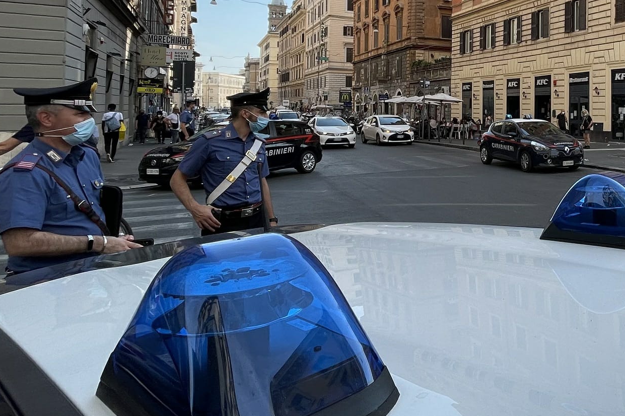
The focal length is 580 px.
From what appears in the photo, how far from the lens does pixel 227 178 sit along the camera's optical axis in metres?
4.24

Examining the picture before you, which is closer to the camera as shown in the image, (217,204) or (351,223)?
(351,223)

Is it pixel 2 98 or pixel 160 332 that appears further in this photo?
pixel 2 98

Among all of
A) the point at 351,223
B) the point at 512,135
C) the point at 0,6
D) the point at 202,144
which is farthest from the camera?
the point at 512,135

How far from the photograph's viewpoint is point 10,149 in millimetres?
4711

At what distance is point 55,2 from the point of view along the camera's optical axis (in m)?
15.8

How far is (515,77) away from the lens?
117 ft

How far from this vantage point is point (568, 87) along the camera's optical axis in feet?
103

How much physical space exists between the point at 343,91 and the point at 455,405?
3138 inches

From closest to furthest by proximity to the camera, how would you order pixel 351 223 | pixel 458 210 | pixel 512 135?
pixel 351 223
pixel 458 210
pixel 512 135

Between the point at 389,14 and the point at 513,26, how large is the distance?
22.9m

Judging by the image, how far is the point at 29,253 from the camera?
2774 mm

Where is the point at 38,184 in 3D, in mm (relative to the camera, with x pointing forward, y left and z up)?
(2782, 1334, 116)

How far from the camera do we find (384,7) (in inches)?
2309

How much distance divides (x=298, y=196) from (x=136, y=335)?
11349 mm

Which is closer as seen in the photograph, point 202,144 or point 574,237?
point 574,237

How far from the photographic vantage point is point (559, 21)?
105 ft

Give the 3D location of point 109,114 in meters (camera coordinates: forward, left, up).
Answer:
(19.50, 6.93, 3.20)

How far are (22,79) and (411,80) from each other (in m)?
40.7

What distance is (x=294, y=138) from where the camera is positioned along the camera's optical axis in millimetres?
16898

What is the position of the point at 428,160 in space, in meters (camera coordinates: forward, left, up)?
(20.80, -4.15, 1.69)

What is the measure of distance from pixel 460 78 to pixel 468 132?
7312 mm

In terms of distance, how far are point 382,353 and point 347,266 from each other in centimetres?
82
